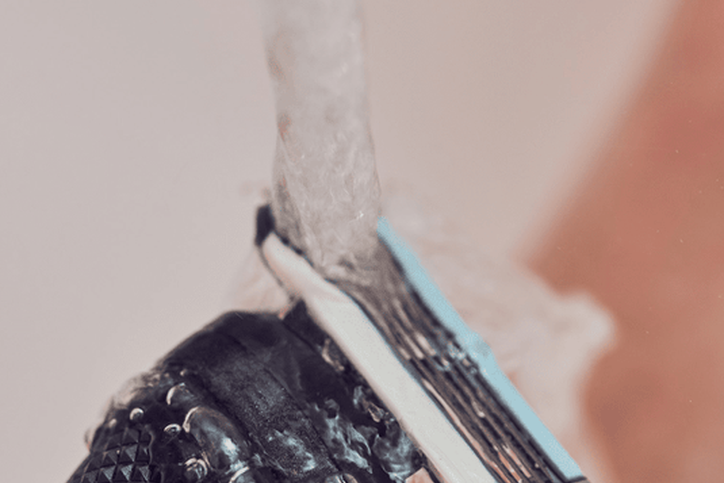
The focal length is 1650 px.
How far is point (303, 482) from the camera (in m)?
0.15
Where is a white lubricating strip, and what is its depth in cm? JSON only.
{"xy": [386, 378], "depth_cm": 14.7}
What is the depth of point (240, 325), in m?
0.15
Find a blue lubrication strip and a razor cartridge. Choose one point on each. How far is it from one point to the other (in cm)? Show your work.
Blue lubrication strip: at (475, 352), depth ≈ 15.6 cm
Razor cartridge: at (444, 393), depth ≈ 14.9 cm
Offset in the image plane ≈ 0.5 cm
Depth offset = 15.6 − 14.9 = 0.7 cm
Straight-line distance = √(offset in the image plane² + depth offset²) = √(0.5² + 0.7²) = 0.9 cm
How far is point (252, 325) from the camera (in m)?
0.15
